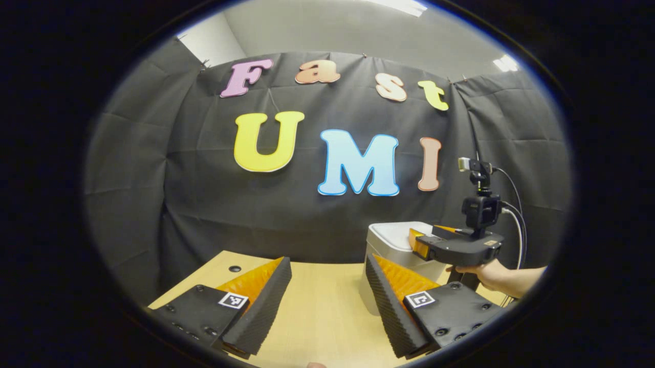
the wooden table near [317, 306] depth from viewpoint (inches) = 16.4
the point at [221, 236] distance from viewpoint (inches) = 27.3
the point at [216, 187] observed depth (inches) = 26.5
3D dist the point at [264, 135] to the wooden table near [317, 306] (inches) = 32.3
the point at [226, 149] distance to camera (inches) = 26.5
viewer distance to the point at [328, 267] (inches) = 27.5
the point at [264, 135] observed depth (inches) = 27.1
